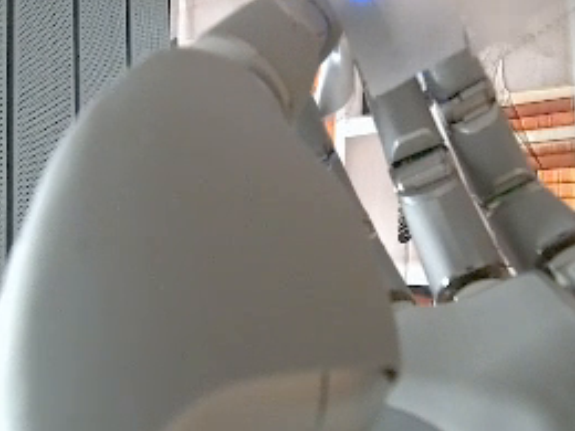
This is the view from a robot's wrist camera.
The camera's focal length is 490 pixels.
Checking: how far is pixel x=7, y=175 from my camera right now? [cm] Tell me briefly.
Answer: In camera coordinates, pixel x=7, y=175 has a depth of 128.6 centimetres.
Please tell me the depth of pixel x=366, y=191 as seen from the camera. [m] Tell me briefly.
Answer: The camera is separated from pixel x=366, y=191 by 0.648 metres.
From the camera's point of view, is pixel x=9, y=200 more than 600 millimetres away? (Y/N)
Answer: Y.
